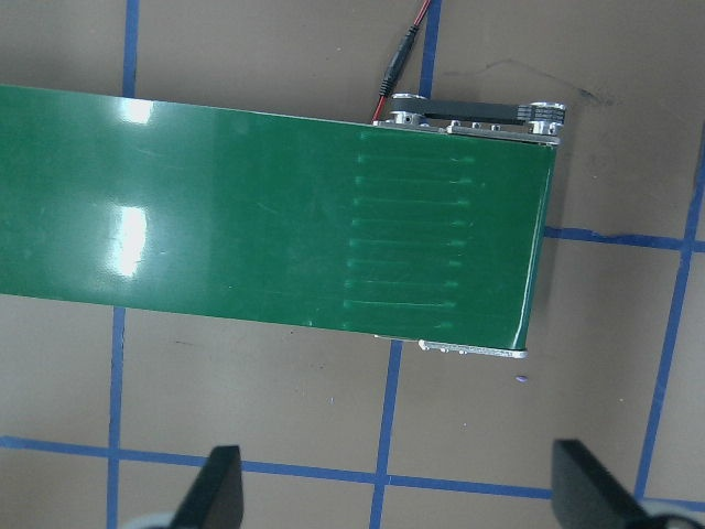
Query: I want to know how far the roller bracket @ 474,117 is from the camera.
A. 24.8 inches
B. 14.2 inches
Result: B.
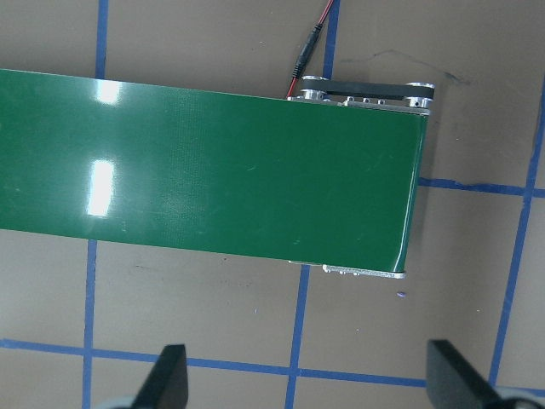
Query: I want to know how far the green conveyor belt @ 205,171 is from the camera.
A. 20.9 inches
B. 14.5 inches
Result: B.
